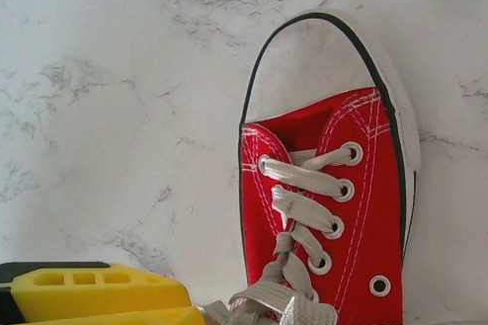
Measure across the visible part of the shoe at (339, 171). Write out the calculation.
Real size ≈ 8.4 cm
Endpoints: (241, 171), (416, 171)
Apparent size = 416 - 241 = 175 px
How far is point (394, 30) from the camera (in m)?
0.20
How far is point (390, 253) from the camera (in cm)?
15.3
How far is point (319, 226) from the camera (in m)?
0.15
